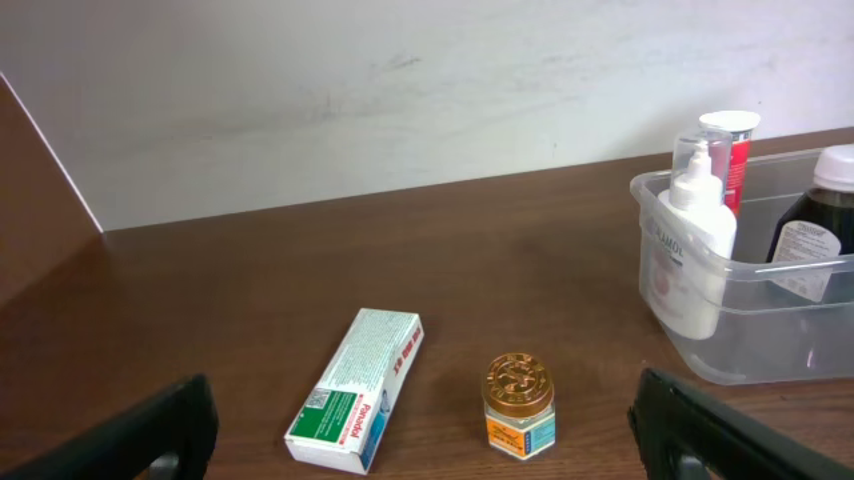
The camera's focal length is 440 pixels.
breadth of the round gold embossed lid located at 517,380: 38 millimetres
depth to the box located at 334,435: 257 millimetres
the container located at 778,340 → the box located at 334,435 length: 267 millimetres
